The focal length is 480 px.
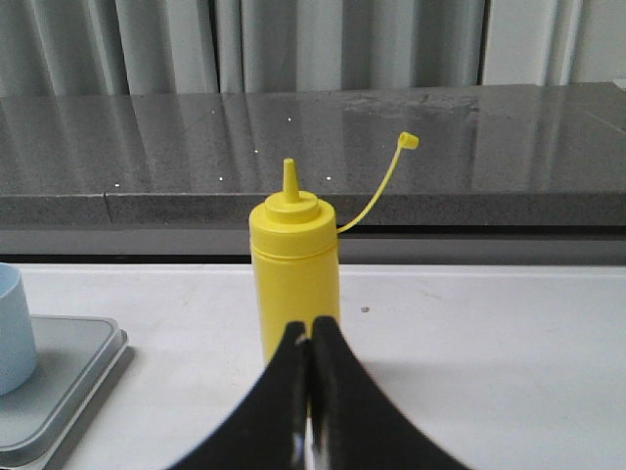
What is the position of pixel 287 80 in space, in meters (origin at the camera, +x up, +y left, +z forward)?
(0.338, 0.054, 1.142)

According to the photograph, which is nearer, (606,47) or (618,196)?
(618,196)

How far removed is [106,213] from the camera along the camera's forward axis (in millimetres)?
591

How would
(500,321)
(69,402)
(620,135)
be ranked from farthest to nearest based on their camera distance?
1. (620,135)
2. (500,321)
3. (69,402)

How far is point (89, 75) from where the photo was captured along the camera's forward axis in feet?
3.844

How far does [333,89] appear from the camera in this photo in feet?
3.632

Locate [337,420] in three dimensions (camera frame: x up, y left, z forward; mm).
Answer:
(-29, -4, 73)

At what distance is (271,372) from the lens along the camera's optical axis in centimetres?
8.7

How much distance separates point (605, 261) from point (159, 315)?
50.7 cm

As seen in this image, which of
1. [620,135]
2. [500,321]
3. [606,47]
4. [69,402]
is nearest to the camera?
[69,402]

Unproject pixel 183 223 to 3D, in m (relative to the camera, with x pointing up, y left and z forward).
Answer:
(0.000, 0.155, 0.590)

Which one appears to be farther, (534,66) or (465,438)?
(534,66)

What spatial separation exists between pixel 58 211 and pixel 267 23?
664 mm

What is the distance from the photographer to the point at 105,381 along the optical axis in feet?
1.397

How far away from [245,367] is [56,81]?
1.004m

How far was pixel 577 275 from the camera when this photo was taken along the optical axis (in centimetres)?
54.7

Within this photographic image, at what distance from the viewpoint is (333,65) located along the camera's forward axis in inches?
42.59

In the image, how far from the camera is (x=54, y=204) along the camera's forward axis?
592mm

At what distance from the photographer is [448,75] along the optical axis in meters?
1.076

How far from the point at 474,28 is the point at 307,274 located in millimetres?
881

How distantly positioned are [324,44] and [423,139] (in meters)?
0.464

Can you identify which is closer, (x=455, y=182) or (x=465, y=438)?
(x=465, y=438)

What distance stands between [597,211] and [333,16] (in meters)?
0.718
